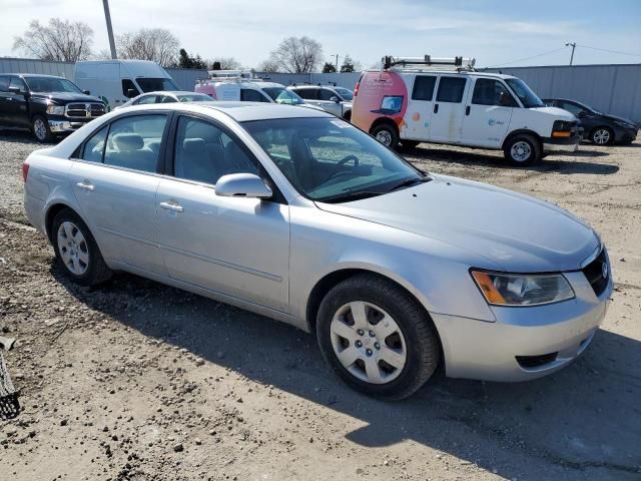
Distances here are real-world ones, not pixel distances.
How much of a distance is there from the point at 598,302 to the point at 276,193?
6.35 feet

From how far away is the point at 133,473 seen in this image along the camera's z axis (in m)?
2.50

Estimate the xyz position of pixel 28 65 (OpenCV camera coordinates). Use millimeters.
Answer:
(-14844, -8886, 26672)

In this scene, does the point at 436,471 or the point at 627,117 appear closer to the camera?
the point at 436,471

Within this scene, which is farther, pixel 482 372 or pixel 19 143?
pixel 19 143

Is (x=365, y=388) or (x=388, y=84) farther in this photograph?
(x=388, y=84)

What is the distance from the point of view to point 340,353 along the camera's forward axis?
3.09m

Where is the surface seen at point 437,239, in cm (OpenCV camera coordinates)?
(61, 0, 275)

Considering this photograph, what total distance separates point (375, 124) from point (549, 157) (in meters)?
4.66

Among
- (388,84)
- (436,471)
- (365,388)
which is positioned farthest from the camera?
(388,84)

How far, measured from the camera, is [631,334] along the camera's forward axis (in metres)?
3.81

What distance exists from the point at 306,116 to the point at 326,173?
2.24ft

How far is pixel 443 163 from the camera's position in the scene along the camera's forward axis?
1253cm

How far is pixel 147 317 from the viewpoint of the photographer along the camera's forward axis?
406 cm

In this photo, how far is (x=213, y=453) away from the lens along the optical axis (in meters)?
2.62

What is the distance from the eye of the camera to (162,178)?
378 cm

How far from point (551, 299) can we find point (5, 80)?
1690 centimetres

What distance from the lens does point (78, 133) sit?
4.54 meters

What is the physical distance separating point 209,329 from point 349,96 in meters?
20.3

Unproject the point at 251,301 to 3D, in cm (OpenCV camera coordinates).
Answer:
(-45, 40, 344)

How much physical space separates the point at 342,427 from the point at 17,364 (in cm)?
218

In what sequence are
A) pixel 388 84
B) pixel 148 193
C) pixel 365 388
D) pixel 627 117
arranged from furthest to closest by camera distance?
pixel 627 117 > pixel 388 84 > pixel 148 193 > pixel 365 388

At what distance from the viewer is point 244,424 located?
2.84 metres
